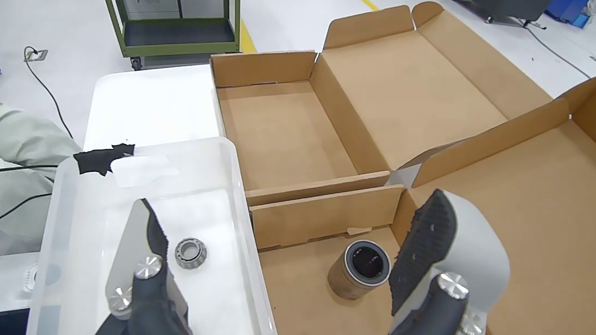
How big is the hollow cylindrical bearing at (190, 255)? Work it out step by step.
Real span ≈ 3.8 cm
Opposite edges: (190, 237), (190, 269)
Span in the image = 269 - 237 = 32 px
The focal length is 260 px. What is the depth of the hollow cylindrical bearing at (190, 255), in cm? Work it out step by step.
Depth = focal length × real span / span in the image = 260 × 3.8 / 32 = 30.9 cm
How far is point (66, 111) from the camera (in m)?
1.250
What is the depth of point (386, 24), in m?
0.497
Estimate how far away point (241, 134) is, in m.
0.456
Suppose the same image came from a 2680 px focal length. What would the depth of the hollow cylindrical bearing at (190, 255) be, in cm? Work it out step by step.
Depth = focal length × real span / span in the image = 2680 × 3.8 / 32 = 318.2 cm
